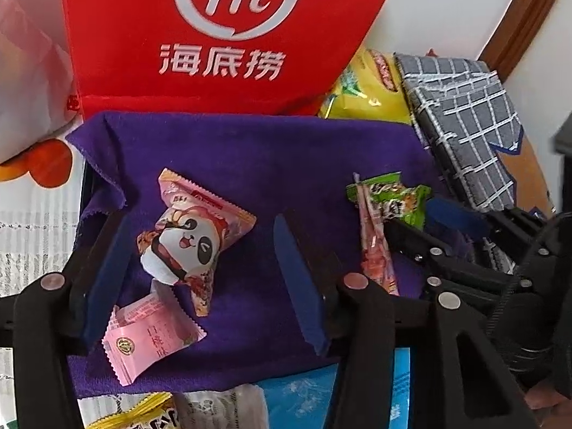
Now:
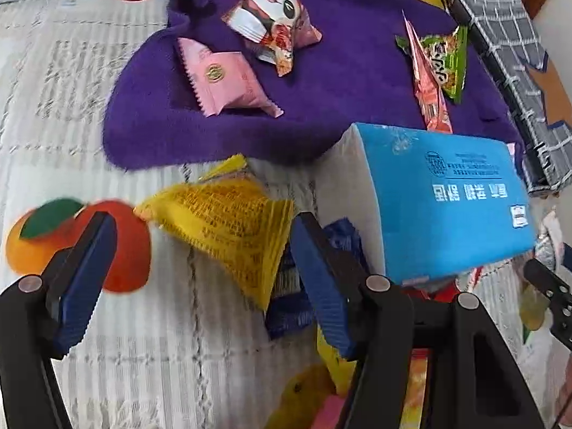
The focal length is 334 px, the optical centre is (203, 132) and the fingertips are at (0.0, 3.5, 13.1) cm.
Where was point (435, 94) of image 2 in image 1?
[381, 267]
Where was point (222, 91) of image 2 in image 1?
[134, 363]
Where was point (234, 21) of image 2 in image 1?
[146, 261]
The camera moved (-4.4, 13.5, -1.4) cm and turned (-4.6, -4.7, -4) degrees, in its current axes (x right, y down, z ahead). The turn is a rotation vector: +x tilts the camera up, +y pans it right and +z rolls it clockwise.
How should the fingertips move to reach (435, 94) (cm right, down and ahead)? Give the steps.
Match in image 1: (381, 267)
Lens distortion: too large to triangulate
Depth by eye ≈ 23.8 cm
Right of the camera ≈ 20.1 cm
Down from the camera ≈ -3.3 cm
From the fingertips = (right, down, depth) − fingertips = (20.1, -3.3, 23.8) − (0.0, 3.5, 13.1) = (20.1, -6.8, 10.7) cm
Is that point where the fingertips would close? no
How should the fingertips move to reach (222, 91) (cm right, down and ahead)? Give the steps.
Match in image 1: (134, 363)
Lens distortion: too large to triangulate
Depth by eye ≈ 17.7 cm
Right of the camera = (x − centre x) × depth ÷ focal length = (222 − 203) × 17.7 ÷ 334 = 1.0 cm
Down from the camera = (y − centre y) × depth ÷ focal length = (91 − 132) × 17.7 ÷ 334 = -2.2 cm
From the fingertips = (right, down, depth) − fingertips = (1.0, -2.2, 17.7) − (0.0, 3.5, 13.1) = (1.0, -5.7, 4.6) cm
Is that point where the fingertips would close? no
